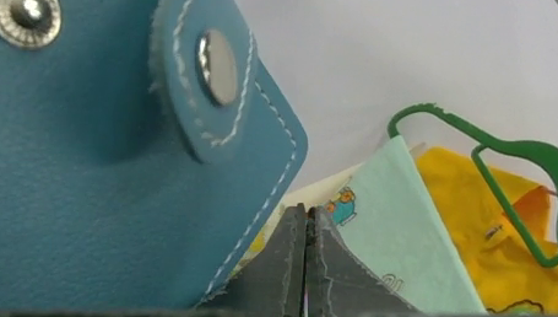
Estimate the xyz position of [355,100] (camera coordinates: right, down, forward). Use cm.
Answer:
(9.4, -7.1, 64.1)

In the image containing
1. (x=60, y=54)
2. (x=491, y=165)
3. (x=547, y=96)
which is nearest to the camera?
(x=60, y=54)

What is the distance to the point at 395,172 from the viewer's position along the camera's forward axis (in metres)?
0.559

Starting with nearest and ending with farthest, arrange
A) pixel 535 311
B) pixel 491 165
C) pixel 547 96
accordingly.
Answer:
pixel 535 311 → pixel 491 165 → pixel 547 96

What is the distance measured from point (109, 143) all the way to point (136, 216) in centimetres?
1.1

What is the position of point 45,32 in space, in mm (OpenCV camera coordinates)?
(-27, -15, 64)

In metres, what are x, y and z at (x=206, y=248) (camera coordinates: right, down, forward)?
(-0.011, 0.014, 0.084)

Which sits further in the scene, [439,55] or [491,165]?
[439,55]

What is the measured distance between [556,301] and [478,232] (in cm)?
9.8

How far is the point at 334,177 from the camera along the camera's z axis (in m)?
0.632

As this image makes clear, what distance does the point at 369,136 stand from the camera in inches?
25.36

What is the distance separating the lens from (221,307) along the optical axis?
8.0 centimetres

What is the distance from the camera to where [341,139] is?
65.1 cm

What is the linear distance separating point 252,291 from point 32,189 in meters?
0.038

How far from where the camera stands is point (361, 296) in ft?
0.270

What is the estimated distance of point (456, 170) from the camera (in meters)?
0.537

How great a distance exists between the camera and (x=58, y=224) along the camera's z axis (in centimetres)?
6.4

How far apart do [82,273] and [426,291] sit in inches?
16.47

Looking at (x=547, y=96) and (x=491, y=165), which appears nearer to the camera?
(x=491, y=165)

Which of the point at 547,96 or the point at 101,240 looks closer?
the point at 101,240

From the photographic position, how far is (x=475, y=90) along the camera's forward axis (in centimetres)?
61.1

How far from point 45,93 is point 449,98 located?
0.604 m

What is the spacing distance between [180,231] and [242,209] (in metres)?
0.013
